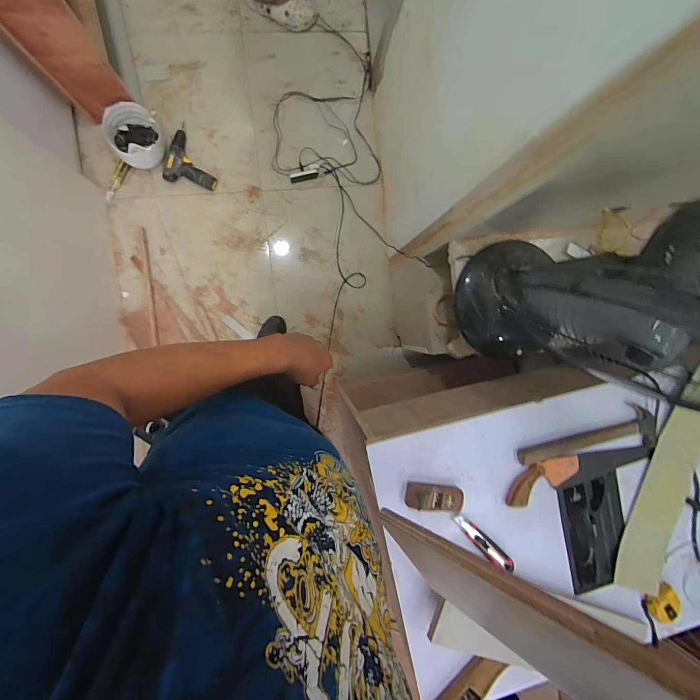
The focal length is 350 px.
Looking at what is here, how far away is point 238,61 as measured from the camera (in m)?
1.363

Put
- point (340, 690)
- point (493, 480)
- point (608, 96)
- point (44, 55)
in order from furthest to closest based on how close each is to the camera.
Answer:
1. point (44, 55)
2. point (493, 480)
3. point (608, 96)
4. point (340, 690)

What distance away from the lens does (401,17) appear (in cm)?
102.5

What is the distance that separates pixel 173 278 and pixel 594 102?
1380mm

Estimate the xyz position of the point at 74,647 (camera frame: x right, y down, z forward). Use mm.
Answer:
(-87, 94, 112)

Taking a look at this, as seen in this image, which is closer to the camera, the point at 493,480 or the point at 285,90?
the point at 493,480

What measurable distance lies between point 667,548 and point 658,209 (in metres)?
0.749

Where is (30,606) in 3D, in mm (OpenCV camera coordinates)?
(-98, 79, 109)

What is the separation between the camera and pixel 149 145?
4.145 ft

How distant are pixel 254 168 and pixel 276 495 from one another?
144.4 centimetres

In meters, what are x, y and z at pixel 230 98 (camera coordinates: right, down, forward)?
(-0.462, -0.975, 1.365)

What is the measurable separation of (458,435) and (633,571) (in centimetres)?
50.8

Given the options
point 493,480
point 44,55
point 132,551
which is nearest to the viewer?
point 132,551

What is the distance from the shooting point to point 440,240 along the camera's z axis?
96.0 centimetres

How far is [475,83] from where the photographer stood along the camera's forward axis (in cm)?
83.1

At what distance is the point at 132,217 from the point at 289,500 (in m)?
1.480

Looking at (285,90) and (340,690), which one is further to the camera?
(285,90)

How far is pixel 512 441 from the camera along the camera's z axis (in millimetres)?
720

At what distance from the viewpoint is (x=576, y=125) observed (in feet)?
1.526

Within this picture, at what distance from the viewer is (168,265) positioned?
138.1cm

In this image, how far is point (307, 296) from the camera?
1491mm

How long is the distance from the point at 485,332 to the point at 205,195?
115.9 centimetres

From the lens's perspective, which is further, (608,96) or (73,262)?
(73,262)
